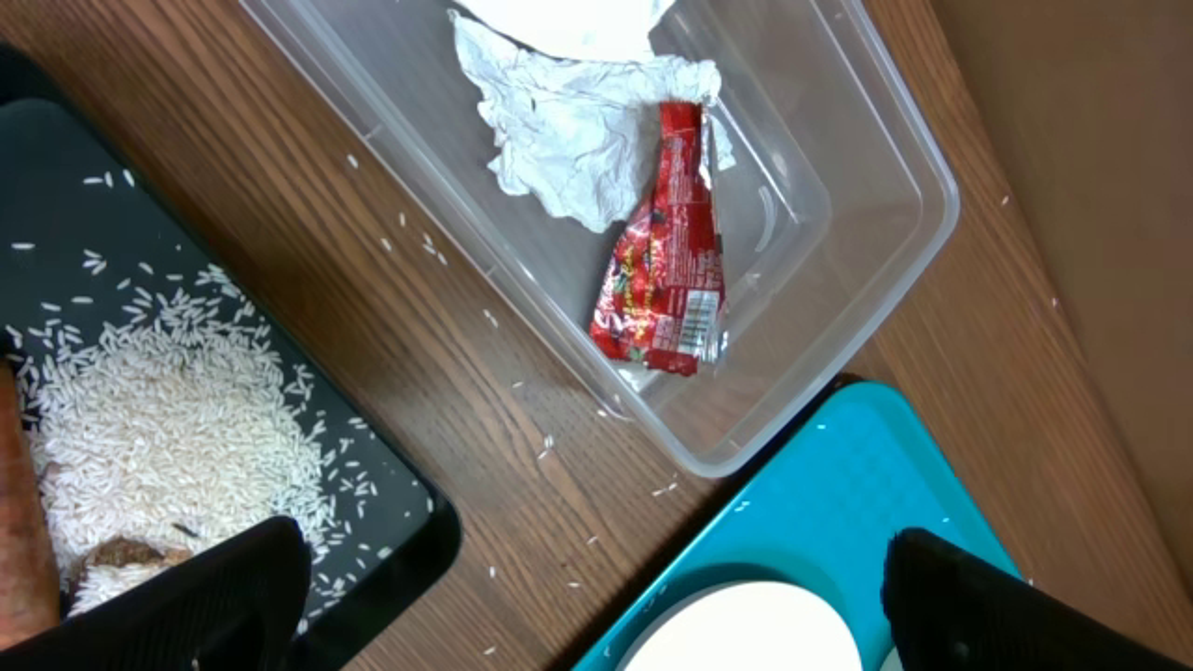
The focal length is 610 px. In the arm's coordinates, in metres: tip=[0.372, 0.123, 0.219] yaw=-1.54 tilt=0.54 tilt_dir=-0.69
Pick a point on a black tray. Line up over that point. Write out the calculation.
Black tray: pixel (68, 215)
Spot straight below the gripper: (431, 378)
Offset right in the image ~ -0.144 m
Offset up in the image ~ 0.072 m
Image right, in the arm's axes = (cos(yaw), sin(yaw)) = (cos(-1.54), sin(-1.54)) = (0.031, -1.000)
Image up, in the arm's axes = (-sin(yaw), cos(yaw)) = (1.000, 0.031)
Move = offset right * image right + offset up * image up = -0.144 * (0.031, -1.000) + 0.072 * (1.000, 0.031) = (0.068, 0.146) m
Target = tip + move = (0.372, 0.123) + (0.068, 0.146) = (0.440, 0.269) m
Distance to move = sqrt(0.068**2 + 0.146**2) = 0.161 m
Lined up to begin with (within 0.02 m)? 0.161 >= 0.02, so no
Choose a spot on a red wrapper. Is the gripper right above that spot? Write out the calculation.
Red wrapper: pixel (660, 301)
Spot straight below the gripper: (431, 378)
Offset right in the image ~ 0.112 m
Offset up in the image ~ 0.040 m
Image right, in the arm's axes = (cos(yaw), sin(yaw)) = (cos(-1.54), sin(-1.54)) = (0.031, -1.000)
Image up, in the arm's axes = (-sin(yaw), cos(yaw)) = (1.000, 0.031)
Move = offset right * image right + offset up * image up = 0.112 * (0.031, -1.000) + 0.040 * (1.000, 0.031) = (0.043, -0.111) m
Target = tip + move = (0.372, 0.123) + (0.043, -0.111) = (0.415, 0.012) m
Distance to move = sqrt(0.043**2 + (-0.111)**2) = 0.119 m
Lined up (within 0.02 m)? 0.119 >= 0.02, so no
